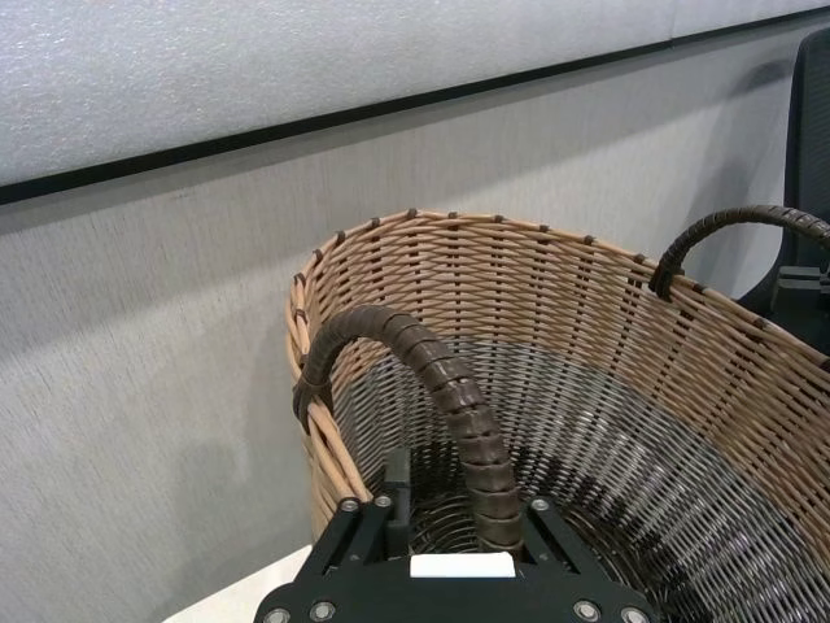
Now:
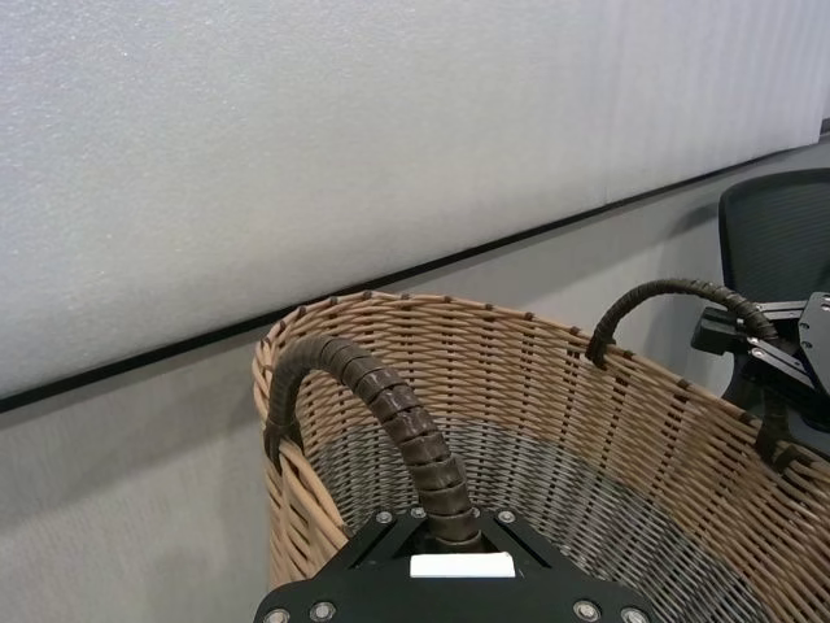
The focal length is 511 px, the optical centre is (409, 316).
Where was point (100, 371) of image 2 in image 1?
[74, 178]
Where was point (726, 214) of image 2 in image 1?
[805, 65]
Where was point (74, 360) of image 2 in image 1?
[39, 159]
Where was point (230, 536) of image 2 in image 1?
[242, 392]
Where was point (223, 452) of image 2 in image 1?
[231, 297]
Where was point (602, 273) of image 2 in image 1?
[653, 130]
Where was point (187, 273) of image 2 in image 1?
[174, 57]
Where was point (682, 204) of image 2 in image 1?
[752, 54]
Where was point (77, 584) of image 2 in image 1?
[79, 430]
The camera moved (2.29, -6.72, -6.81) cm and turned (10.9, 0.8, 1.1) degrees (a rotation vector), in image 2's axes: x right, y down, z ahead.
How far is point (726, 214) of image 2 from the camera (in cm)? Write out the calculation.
Match in image 1: (805, 65)
Lens distortion: small
Without the rotation = (805, 65) rotated by (-10.9, -0.8, -1.1) degrees = (763, 172)
Parallax in y = 172 - 214 = -42 px
Pixels from centre = 172 - 316 = -144 px
Depth = (focal length · move down - pixels from centre · move ahead) / parallax = (511 · (-6.72) - (-144) · (-6.81)) / (-42) = (-3433.92 - 980.64) / (-42) = -4414.56 / (-42) = 105.1 cm
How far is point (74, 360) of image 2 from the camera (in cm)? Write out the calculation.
Match in image 1: (39, 159)
Lens distortion: small
Without the rotation = (39, 159) rotated by (-10.9, -0.8, -1.1) degrees = (40, 267)
Parallax in y = 267 - 360 = -93 px
Pixels from centre = 267 - 316 = -49 px
Depth = (focal length · move down - pixels from centre · move ahead) / parallax = (511 · (-6.72) - (-49) · (-6.81)) / (-93) = (-3433.92 - 333.69) / (-93) = -3767.61 / (-93) = 40.5 cm
